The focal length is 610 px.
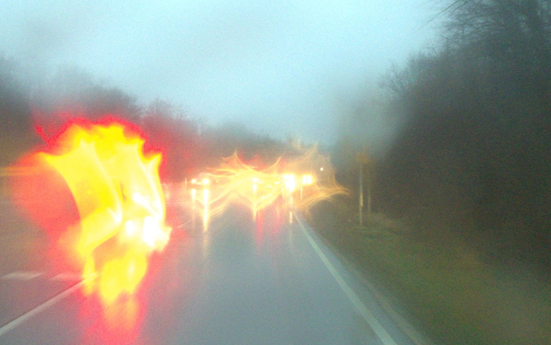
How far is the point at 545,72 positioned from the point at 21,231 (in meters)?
26.4

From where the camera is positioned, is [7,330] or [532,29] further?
[532,29]

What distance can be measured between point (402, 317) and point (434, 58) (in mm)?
20634

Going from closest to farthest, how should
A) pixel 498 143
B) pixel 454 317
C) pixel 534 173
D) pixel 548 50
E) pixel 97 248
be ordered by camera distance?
pixel 454 317
pixel 548 50
pixel 534 173
pixel 97 248
pixel 498 143

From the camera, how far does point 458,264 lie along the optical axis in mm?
11789

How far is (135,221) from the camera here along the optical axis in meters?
17.3

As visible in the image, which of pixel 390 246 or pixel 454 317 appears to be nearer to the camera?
pixel 454 317

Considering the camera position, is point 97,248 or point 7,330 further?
point 97,248

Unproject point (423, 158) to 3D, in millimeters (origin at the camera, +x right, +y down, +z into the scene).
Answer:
(5428, -497, 22742)

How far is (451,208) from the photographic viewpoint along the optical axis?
20494 millimetres

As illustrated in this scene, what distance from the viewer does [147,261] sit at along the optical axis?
58.6 ft

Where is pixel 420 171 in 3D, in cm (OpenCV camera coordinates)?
(571, -3, 2437)

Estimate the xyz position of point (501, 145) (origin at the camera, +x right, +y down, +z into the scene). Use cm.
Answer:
(723, -81, 1979)

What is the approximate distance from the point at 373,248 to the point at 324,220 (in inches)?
378

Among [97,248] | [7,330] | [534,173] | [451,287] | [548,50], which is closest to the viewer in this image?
[7,330]

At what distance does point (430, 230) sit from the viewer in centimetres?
2010

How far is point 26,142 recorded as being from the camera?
32033 mm

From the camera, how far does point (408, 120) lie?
87.9 ft

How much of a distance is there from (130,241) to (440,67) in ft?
50.0

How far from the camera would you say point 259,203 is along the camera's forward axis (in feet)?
137

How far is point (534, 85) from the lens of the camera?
588 inches

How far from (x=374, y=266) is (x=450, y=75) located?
15501mm

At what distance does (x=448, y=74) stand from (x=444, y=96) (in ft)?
16.9
